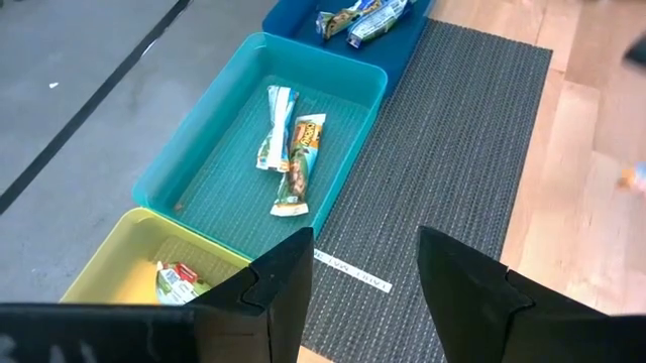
- point (273, 286) depth value: 6.6 cm
- the white strip seen at (348, 271) camera depth: 34.7 cm
- depth reading for point (570, 232): 35.2 cm
- distance camera to point (105, 152): 141.6 cm
- estimated depth of point (535, 188): 37.6 cm
- further back: point (38, 240) or point (162, 312): point (38, 240)
- point (329, 106) camera depth: 43.7 cm
- Euclidean point (38, 240)–the white strip seen at (348, 271): 146.3 cm
